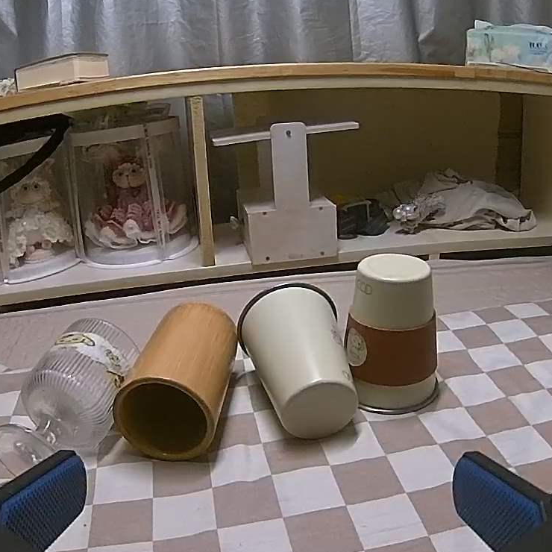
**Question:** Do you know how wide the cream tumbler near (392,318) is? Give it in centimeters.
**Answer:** 6.9 centimeters

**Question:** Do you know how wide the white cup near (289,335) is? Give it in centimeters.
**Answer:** 6.5 centimeters

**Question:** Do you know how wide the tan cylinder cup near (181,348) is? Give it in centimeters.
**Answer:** 6.8 centimeters

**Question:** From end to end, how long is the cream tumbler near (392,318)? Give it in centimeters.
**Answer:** 12.2 centimeters

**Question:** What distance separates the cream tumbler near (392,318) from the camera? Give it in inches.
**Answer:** 15.6 inches

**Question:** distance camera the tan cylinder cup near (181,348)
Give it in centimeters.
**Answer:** 39.3 centimeters

